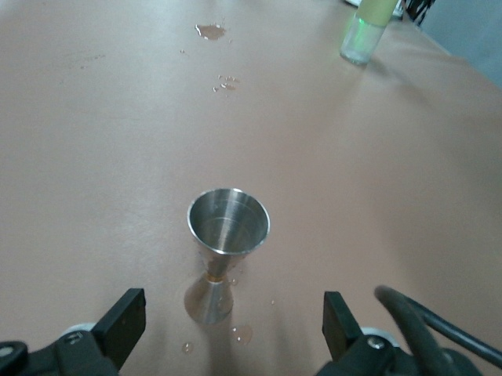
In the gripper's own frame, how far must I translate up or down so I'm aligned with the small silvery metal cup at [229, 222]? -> Up 3.8cm.
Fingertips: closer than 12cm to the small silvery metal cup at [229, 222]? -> Yes.
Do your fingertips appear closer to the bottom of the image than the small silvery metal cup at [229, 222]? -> Yes.
